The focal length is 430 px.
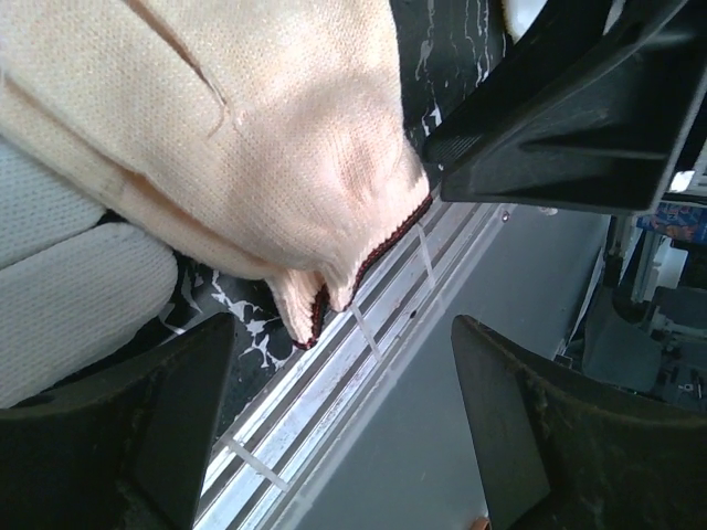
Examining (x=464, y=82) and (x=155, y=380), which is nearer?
(x=155, y=380)

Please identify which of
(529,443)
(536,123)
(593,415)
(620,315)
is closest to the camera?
(593,415)

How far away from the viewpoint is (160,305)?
0.129 metres

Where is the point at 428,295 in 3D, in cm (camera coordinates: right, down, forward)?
(5.7, 1.8, 29.9)

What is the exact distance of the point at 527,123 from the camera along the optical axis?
6.28 inches

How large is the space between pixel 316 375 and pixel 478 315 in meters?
0.205

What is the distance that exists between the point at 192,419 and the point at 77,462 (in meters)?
0.045

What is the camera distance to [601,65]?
14.2 centimetres

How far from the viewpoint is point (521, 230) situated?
412mm

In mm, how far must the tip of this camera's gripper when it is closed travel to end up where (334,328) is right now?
78

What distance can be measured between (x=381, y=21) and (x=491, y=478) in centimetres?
15.2

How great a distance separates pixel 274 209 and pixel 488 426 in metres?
0.086

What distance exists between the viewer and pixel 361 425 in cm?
27.0

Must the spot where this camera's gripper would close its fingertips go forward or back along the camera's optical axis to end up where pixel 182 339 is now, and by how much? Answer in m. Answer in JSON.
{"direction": "back", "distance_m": 0.034}

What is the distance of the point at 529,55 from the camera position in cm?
18.3

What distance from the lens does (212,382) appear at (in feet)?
0.402

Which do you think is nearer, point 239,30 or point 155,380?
point 155,380

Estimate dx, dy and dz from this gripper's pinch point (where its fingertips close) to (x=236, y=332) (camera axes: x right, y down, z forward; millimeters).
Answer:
(-43, 7, 25)

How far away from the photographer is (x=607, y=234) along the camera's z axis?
0.792 m

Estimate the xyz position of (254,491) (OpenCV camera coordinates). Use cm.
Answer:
(-4.4, 10.8, 20.9)

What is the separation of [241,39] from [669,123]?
0.146 m

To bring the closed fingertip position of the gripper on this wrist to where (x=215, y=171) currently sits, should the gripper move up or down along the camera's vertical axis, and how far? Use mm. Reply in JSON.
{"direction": "up", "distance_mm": 47}

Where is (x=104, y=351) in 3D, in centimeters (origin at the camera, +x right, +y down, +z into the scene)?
(-6.7, 2.3, 12.0)

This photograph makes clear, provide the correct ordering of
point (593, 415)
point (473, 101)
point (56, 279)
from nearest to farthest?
point (593, 415)
point (56, 279)
point (473, 101)

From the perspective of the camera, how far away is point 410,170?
0.184 metres

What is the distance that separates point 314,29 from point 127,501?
133 millimetres

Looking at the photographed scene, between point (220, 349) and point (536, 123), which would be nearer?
point (220, 349)
